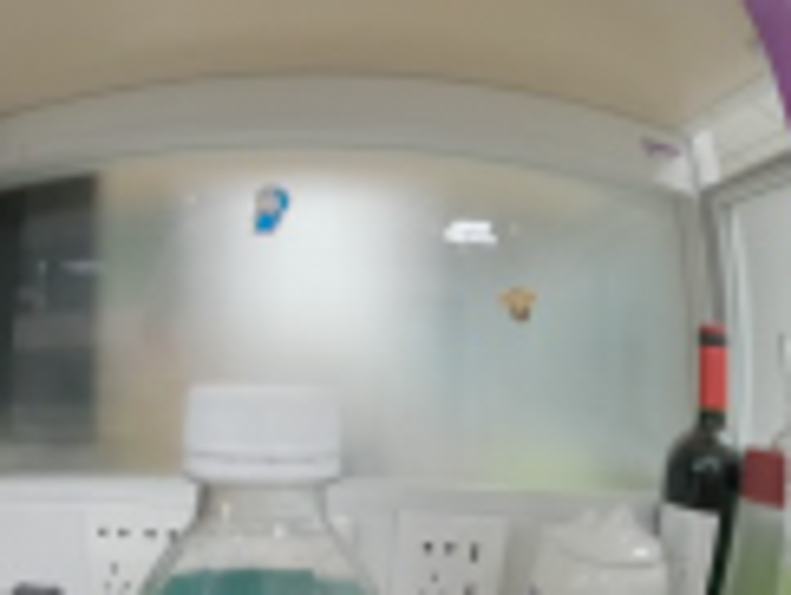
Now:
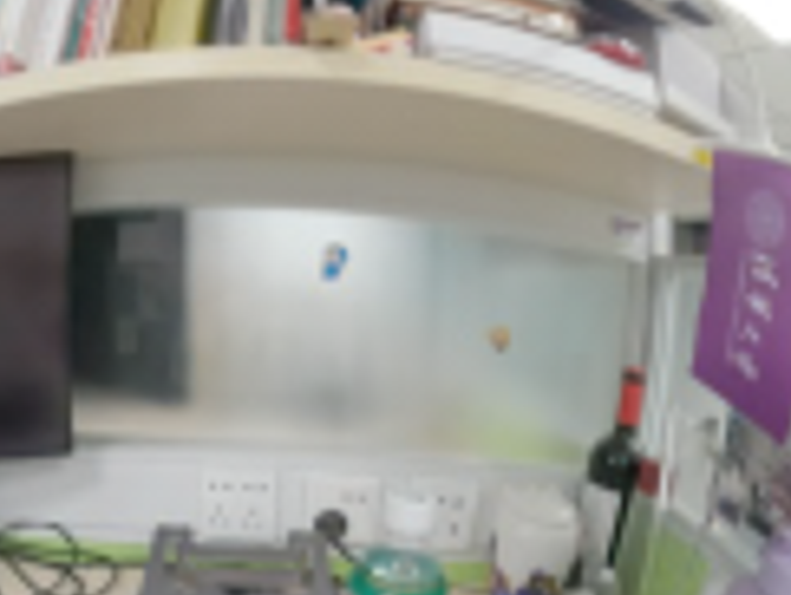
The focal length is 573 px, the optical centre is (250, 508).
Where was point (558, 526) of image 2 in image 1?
[635, 566]
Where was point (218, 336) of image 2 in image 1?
[117, 324]
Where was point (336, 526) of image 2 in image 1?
hidden
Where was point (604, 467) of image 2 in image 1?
[689, 479]
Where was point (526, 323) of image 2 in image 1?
[553, 283]
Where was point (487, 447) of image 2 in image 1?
[514, 470]
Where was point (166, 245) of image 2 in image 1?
[54, 212]
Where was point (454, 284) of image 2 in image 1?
[444, 231]
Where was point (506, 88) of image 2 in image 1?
out of view
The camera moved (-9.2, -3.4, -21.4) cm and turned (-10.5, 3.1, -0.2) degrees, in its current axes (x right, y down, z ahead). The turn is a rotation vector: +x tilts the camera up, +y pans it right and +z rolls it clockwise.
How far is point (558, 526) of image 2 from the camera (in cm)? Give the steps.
In image 1: (635, 566)
Lens distortion: too large to triangulate
Depth ≈ 50.9 cm
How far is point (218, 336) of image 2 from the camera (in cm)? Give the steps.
In image 1: (117, 324)
Lens distortion: too large to triangulate
Depth ≈ 60.0 cm
